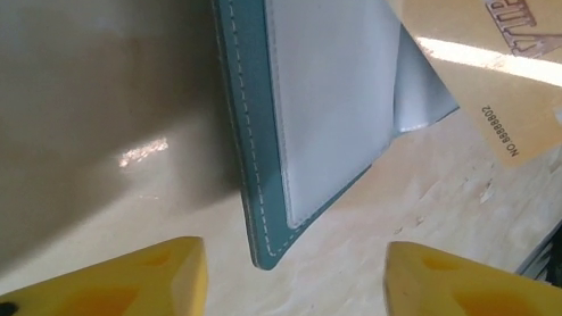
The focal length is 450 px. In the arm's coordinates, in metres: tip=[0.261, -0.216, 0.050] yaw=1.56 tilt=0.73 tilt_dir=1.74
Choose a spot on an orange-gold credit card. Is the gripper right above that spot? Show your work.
Orange-gold credit card: at (517, 3)
Spot straight below the gripper: (252, 227)
Gap right in the image ≈ 0.082 m
Gap up in the image ≈ 0.047 m
Image right, in the arm's axes = (cos(yaw), sin(yaw)) = (cos(1.56), sin(1.56)) = (0.011, 1.000)
Image up, in the arm's axes = (-sin(yaw), cos(yaw)) = (-1.000, 0.011)
Move = gap right × image right + gap up × image up = 0.082 × (0.011, 1.000) + 0.047 × (-1.000, 0.011) = (-0.046, 0.083) m
Target = tip + move = (0.261, -0.216) + (-0.046, 0.083) = (0.215, -0.133) m
Length of the move = √((-0.046)² + 0.083²) = 0.095 m
Lined up (within 0.02 m)? 0.095 ≥ 0.02, so no
